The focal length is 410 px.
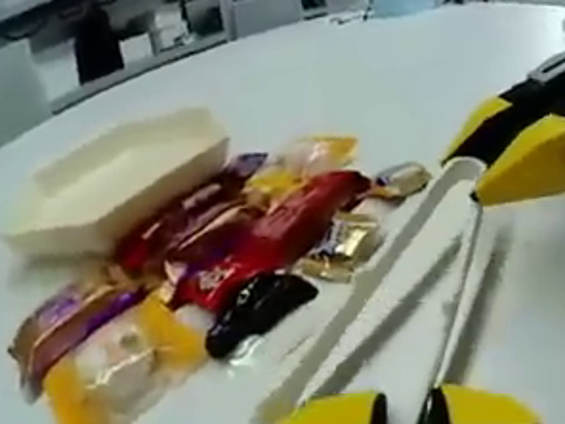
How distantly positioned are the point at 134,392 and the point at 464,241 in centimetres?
16.1

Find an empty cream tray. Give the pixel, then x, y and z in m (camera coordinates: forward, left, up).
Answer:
(102,176), at (0.366, 0.180, 0.033)

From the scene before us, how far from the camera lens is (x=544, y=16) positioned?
36.95 inches

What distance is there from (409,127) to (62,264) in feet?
0.955

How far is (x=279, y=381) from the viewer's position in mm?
136

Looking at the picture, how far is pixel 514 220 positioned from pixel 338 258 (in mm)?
93

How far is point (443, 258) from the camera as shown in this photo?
17.2 centimetres

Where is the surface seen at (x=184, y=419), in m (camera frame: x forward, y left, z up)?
(0.135, 0.042, -0.075)

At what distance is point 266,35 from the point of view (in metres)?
1.266

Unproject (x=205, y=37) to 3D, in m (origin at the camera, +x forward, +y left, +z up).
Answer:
(2.438, 0.564, 1.107)

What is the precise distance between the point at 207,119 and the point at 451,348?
0.959 ft

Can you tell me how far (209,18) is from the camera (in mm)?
2805

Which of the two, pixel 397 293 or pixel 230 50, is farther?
pixel 230 50

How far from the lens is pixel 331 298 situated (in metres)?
0.169

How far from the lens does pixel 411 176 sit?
8.89 inches

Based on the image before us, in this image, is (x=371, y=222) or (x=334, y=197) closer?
(x=371, y=222)

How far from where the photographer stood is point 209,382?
0.484 ft

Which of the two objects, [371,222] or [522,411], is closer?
[522,411]
